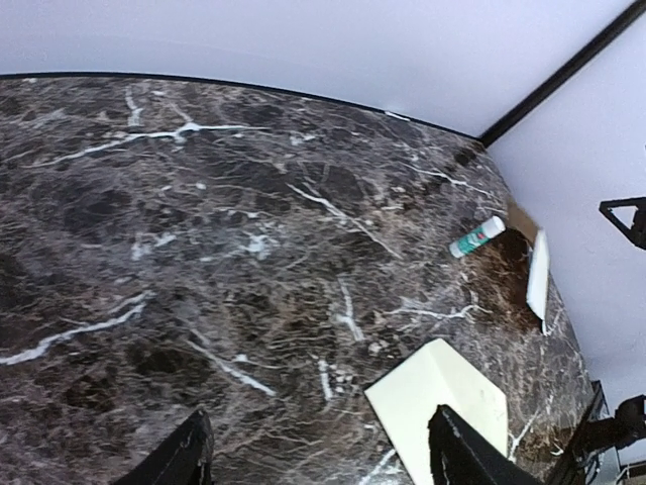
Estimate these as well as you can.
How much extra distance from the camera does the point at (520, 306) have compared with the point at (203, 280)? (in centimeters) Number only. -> 24.9
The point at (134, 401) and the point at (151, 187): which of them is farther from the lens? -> point at (151, 187)
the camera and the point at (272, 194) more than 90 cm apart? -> No
